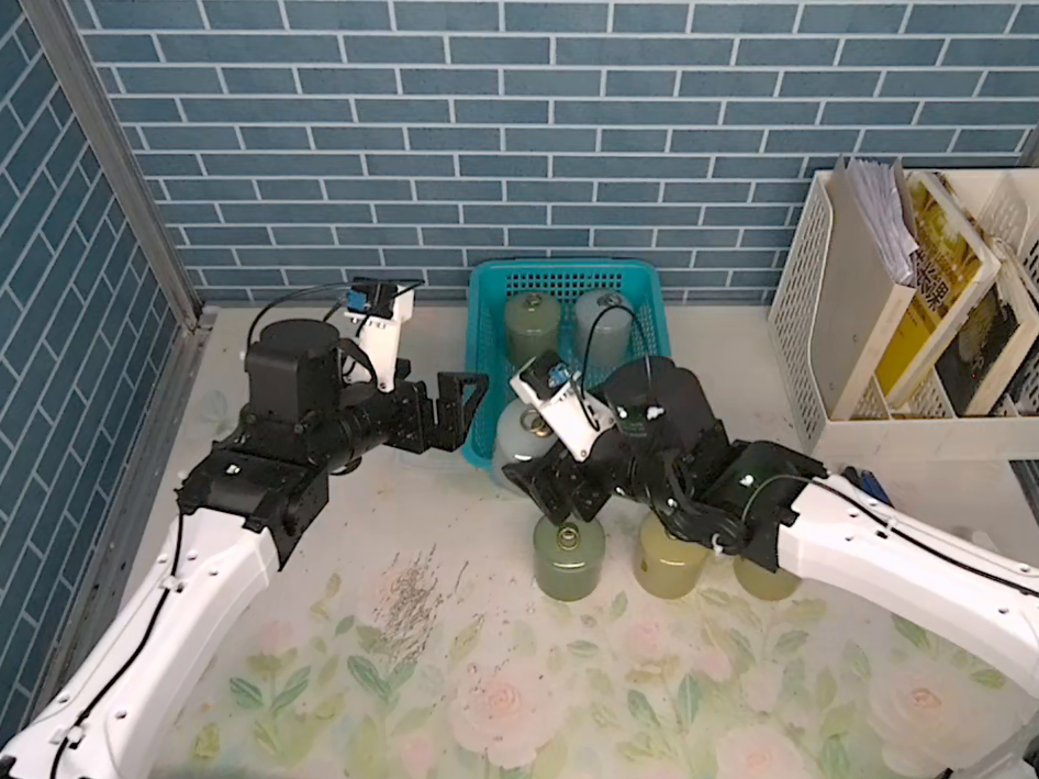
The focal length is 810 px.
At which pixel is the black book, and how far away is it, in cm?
(984, 354), 100.3 cm
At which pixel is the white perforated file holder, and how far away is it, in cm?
(914, 311), 101.6 cm
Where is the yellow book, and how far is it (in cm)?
(954, 262), 94.5 cm
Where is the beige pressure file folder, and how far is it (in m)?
(863, 299), 0.844 m
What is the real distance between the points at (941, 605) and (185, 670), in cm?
44.9
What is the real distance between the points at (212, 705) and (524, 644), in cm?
33.8
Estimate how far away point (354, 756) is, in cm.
82.7
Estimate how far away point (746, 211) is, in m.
1.140
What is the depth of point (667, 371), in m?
0.604
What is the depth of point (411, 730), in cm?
84.4
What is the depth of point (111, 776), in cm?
40.8
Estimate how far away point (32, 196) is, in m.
0.895
